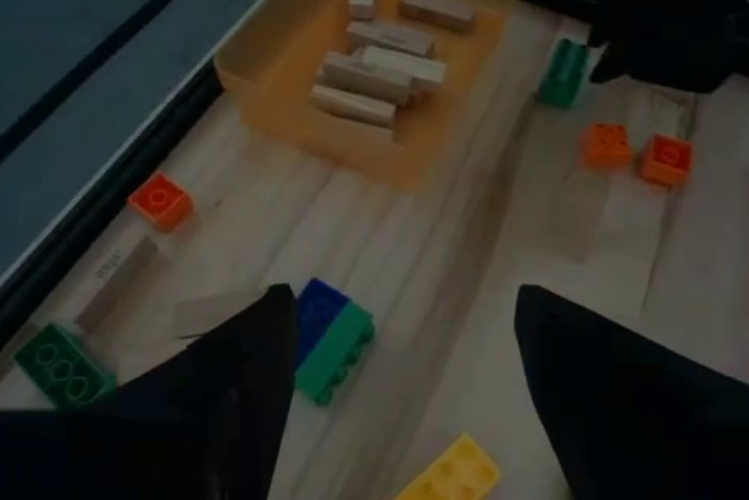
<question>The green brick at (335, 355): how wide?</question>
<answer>The green brick at (335, 355): about 0.026 m.</answer>
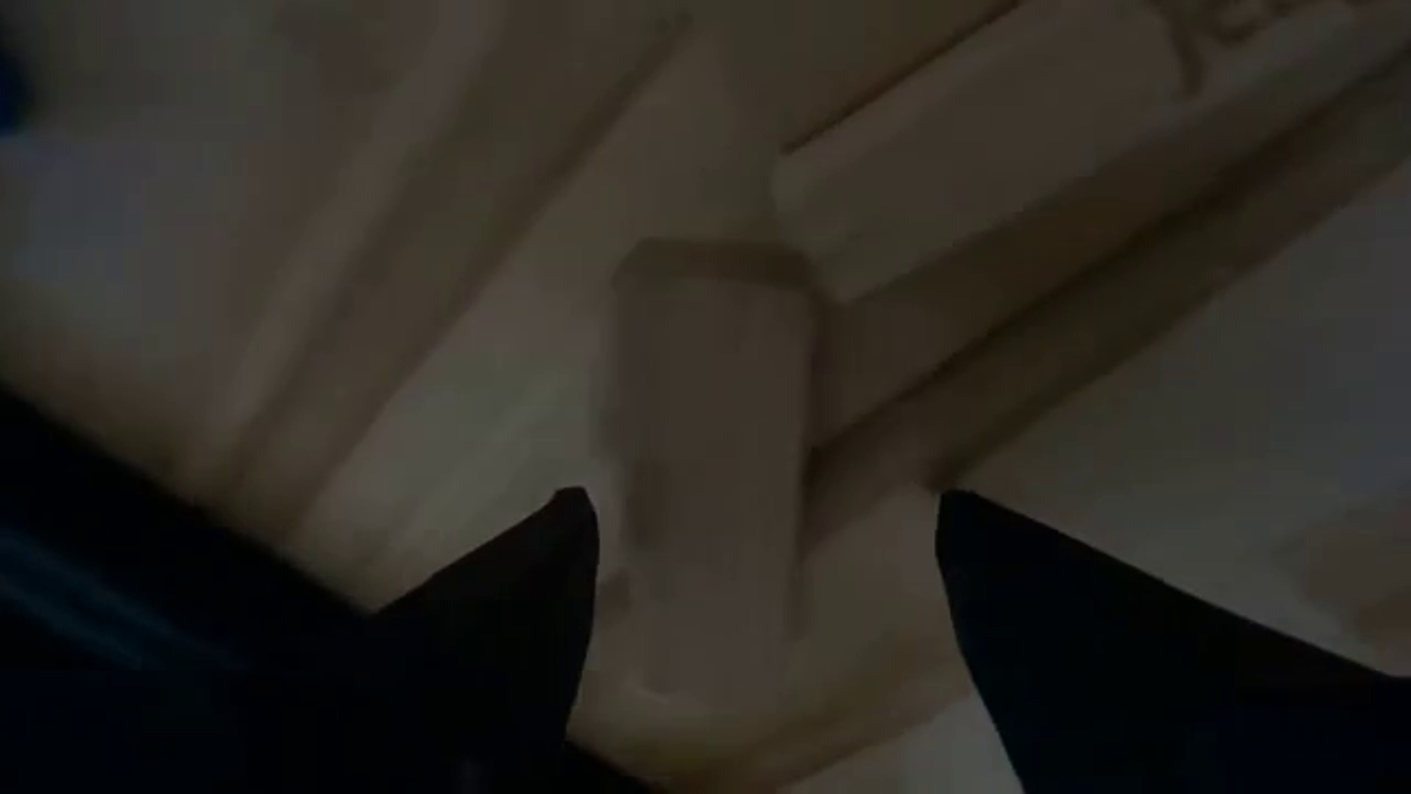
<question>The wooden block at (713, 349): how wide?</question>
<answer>The wooden block at (713, 349): about 0.028 m.</answer>
